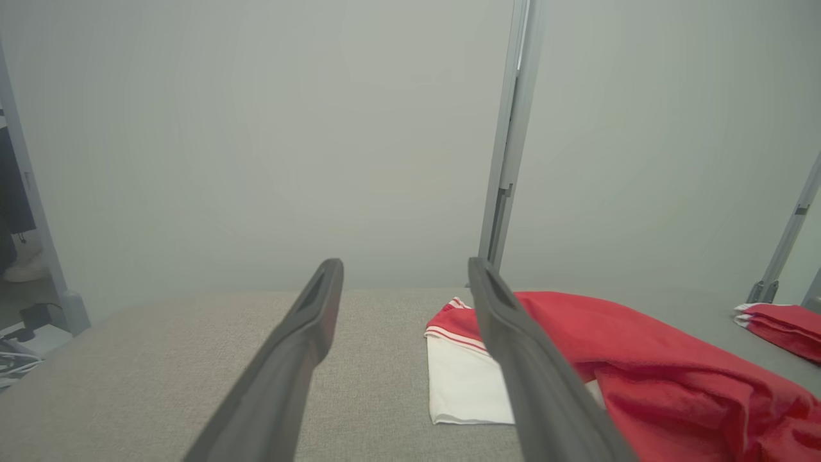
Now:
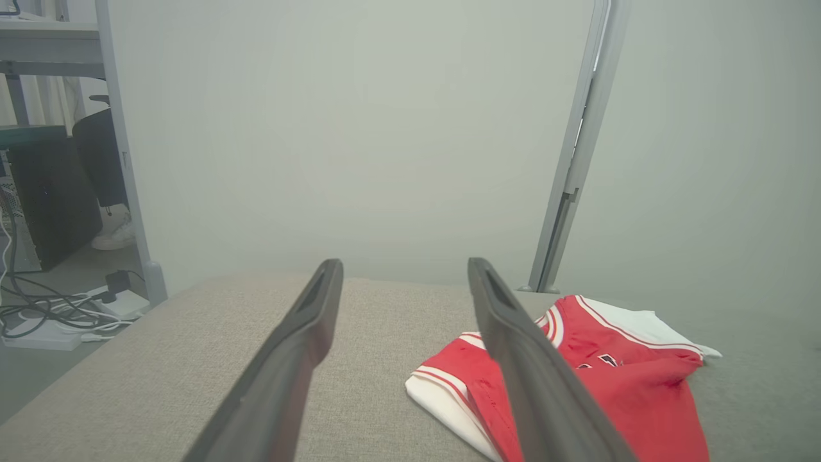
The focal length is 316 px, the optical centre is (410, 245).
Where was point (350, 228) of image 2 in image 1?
[290, 237]
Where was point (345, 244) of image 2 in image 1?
[286, 254]
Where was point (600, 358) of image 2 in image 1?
hidden
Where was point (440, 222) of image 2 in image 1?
[383, 225]
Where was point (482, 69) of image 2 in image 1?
[411, 70]
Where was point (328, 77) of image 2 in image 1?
[251, 82]
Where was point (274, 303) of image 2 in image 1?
[199, 326]
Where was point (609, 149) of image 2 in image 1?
[537, 144]
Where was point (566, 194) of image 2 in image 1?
[501, 189]
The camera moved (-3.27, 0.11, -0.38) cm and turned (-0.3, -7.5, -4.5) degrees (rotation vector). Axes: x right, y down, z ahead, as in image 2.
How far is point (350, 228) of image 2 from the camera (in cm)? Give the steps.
Same point in image 1: (290, 237)
Lens distortion: small
Corrected for the turn = (290, 237) rotated by (0.3, 7.5, 4.5) degrees = (336, 228)
Parallax in x = 336 - 350 = -14 px
Pixels from centre = 336 - 410 = -74 px
Depth = (focal length · move right - pixels from centre · move ahead) / parallax = (316 · (-3.27) - (-74) · (-0.38)) / (-14) = (-1033.32 - 28.12) / (-14) = -1061.44 / (-14) = 75.8 cm
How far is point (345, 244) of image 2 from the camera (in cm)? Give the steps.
Same point in image 1: (286, 254)
Lens distortion: small
Corrected for the turn = (286, 254) rotated by (0.3, 7.5, 4.5) degrees = (331, 244)
Parallax in x = 331 - 345 = -14 px
Pixels from centre = 331 - 410 = -79 px
Depth = (focal length · move right - pixels from centre · move ahead) / parallax = (316 · (-3.27) - (-79) · (-0.38)) / (-14) = (-1033.32 - 30.02) / (-14) = -1063.34 / (-14) = 76.0 cm
